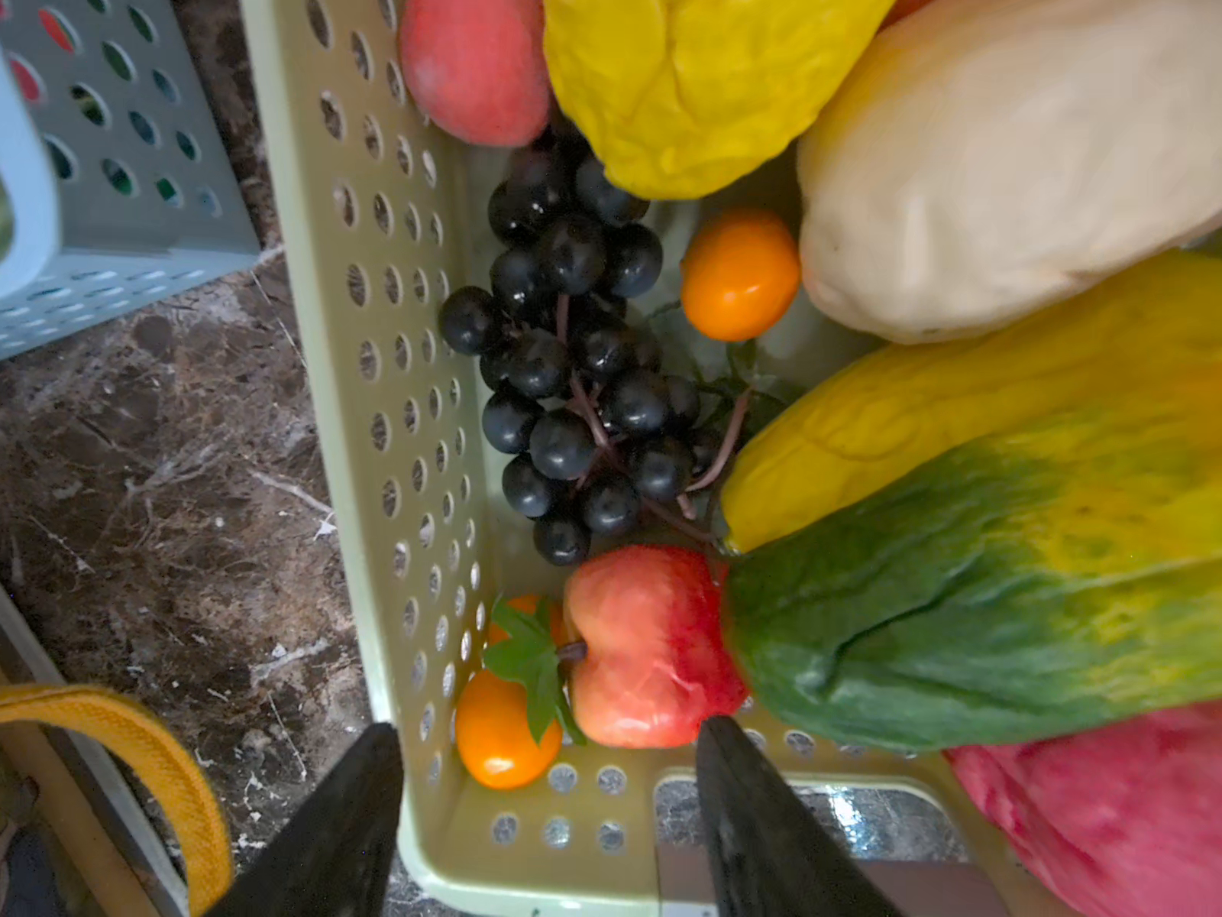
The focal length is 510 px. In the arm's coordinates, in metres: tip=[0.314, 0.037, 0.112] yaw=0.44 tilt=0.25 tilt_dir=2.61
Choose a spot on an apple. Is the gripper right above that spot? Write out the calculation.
Apple: pixel (651, 650)
Going straight down, the gripper lands at: (575, 576)
Gap right in the picture ≈ 0.023 m
Gap up in the picture ≈ -0.011 m
Picture right, in the arm's axes = (cos(yaw), sin(yaw)) = (cos(0.44), sin(0.44)) = (0.905, 0.426)
Picture up, in the arm's axes = (-sin(yaw), cos(yaw)) = (-0.426, 0.905)
Move = gap right · picture right + gap up · picture up = 0.023 · (0.905, 0.426) + (-0.011) · (-0.426, 0.905) = (0.026, 0.000) m
New position = tip + move = (0.314, 0.037) + (0.026, 0.000) = (0.340, 0.037) m
Distance to move = √(0.026² + 0.000²) = 0.026 m
Lined up (within 0.02 m)? 0.026 ≥ 0.02, so no
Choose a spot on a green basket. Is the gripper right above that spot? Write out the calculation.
Green basket: pixel (374, 398)
Going straight down, the gripper lands at: (575, 576)
Gap right in the picture ≈ -0.042 m
Gap up in the picture ≈ 0.055 m
Picture right, in the arm's axes = (cos(yaw), sin(yaw)) = (cos(0.44), sin(0.44)) = (0.905, 0.426)
Picture up, in the arm's axes = (-sin(yaw), cos(yaw)) = (-0.426, 0.905)
Move = gap right · picture right + gap up · picture up = -0.042 · (0.905, 0.426) + 0.055 · (-0.426, 0.905) = (-0.061, 0.032) m
New position = tip + move = (0.314, 0.037) + (-0.061, 0.032) = (0.253, 0.069) m
Distance to move = √((-0.061)² + 0.032²) = 0.069 m
Lined up (within 0.02 m)? 0.069 ≥ 0.02, so no
